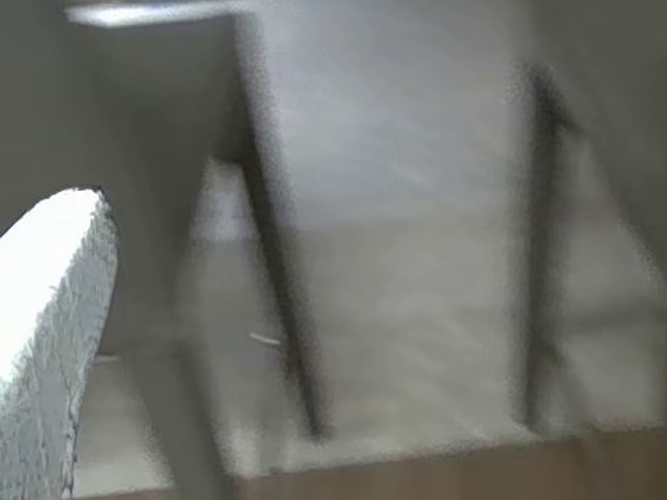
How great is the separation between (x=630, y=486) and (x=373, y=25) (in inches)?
56.64

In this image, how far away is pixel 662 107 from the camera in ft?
1.945

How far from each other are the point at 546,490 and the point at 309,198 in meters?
0.754

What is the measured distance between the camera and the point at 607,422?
112.1 centimetres

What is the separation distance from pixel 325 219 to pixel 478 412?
1.741ft

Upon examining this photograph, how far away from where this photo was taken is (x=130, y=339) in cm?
51.4

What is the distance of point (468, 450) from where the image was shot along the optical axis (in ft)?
3.663

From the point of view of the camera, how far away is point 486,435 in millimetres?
1132

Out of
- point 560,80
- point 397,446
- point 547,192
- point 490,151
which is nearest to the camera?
point 560,80

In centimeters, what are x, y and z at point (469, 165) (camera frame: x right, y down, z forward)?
(25.7, -15.6, 166.5)

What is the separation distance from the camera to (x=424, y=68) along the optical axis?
6.533 feet

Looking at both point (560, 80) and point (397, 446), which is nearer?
point (560, 80)

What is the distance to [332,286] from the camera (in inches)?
55.94

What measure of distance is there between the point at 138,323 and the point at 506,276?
3.142ft

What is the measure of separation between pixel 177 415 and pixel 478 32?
1716 millimetres

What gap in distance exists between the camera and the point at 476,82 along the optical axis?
1.904m

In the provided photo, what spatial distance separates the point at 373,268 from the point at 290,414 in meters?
0.330

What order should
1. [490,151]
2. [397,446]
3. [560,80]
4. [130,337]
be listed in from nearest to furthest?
[130,337] → [560,80] → [397,446] → [490,151]

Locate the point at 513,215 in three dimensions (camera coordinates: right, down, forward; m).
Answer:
(0.308, -0.058, 1.517)

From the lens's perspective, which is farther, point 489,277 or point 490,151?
point 490,151

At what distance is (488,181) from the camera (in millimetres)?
1614

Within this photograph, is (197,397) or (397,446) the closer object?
(197,397)

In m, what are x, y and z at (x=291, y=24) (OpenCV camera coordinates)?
(-0.097, -0.559, 2.271)
